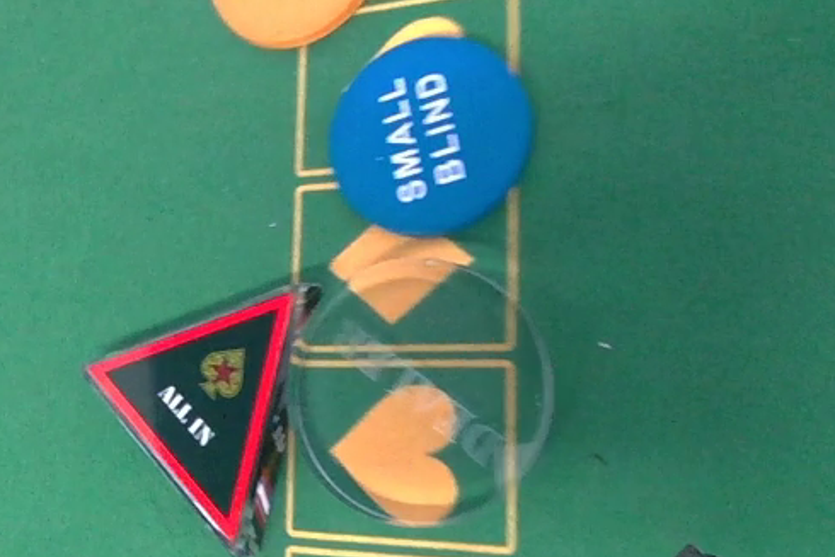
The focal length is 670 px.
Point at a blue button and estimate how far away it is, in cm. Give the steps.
Position in the image: (431, 125)
Opposite edges: (331, 137), (532, 137)
Span in pixels = 532 − 331 = 201 px
Actual span ≈ 4.9 cm
Distance from the camera = focal length × actual span / span in pixels = 670 × 4.9 / 201 = 16.3 cm
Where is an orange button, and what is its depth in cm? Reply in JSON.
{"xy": [280, 2], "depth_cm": 17.4}
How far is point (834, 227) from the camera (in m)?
0.13
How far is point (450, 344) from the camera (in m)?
0.16
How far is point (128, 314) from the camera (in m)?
0.18
